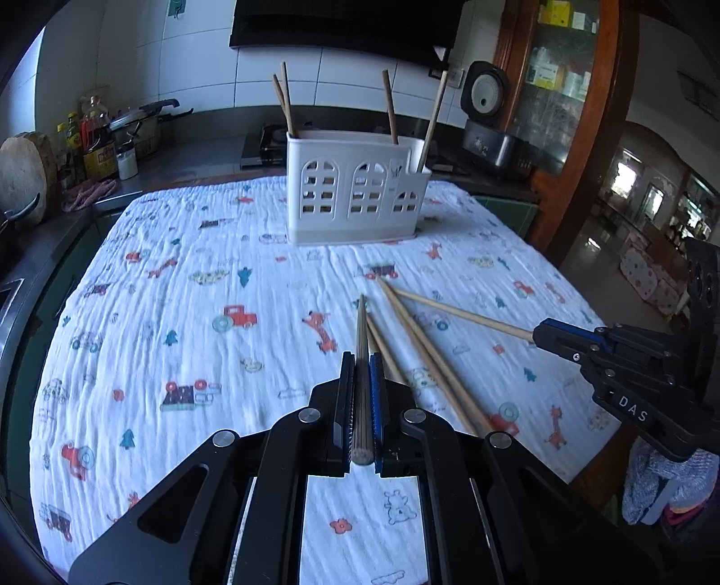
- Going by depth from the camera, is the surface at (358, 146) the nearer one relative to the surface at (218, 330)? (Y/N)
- N
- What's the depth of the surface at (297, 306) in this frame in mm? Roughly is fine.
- 278mm, roughly.
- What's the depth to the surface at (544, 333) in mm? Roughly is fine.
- The depth is 162mm.
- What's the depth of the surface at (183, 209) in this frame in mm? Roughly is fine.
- 399mm or so.
